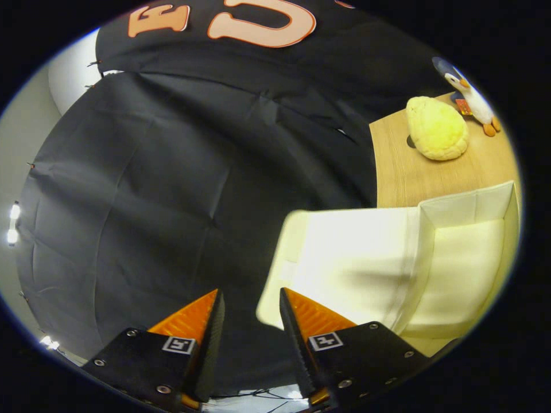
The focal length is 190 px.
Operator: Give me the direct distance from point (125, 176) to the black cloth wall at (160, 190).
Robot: 141 millimeters
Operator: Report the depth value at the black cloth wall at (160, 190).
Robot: 511 millimeters
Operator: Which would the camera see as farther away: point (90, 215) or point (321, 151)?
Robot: Point (321, 151)
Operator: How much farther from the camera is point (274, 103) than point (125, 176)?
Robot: 193 millimeters
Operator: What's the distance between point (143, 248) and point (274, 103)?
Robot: 771 millimeters
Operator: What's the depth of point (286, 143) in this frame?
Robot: 728 millimeters
